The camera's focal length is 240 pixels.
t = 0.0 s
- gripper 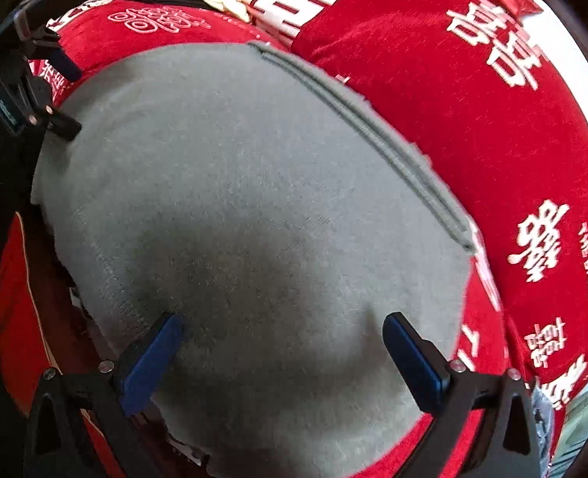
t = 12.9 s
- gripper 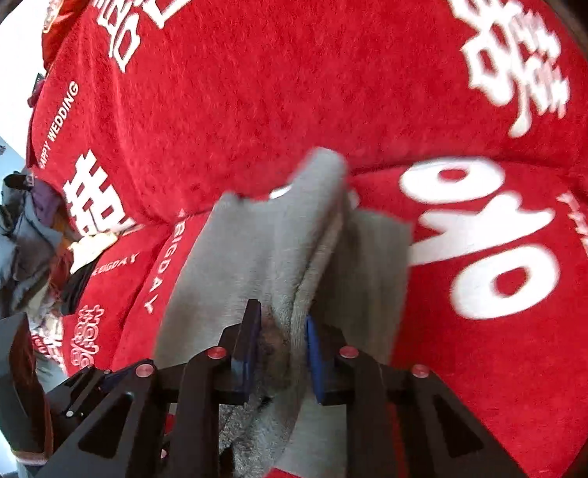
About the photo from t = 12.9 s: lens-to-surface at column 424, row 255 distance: 188 millimetres.
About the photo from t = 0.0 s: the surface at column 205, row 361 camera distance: 87 millimetres.
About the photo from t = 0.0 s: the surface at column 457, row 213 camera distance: 242 millimetres.
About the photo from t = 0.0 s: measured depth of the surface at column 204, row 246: 106 millimetres.
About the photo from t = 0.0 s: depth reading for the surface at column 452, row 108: 332 millimetres.
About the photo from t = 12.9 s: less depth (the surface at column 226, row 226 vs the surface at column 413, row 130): The surface at column 413, row 130.
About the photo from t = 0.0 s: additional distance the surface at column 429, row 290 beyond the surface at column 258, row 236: 40 millimetres.
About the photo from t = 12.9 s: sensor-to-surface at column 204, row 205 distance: 373 millimetres.
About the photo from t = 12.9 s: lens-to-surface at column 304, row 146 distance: 248 millimetres.
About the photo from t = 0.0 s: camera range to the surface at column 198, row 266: 101 millimetres.
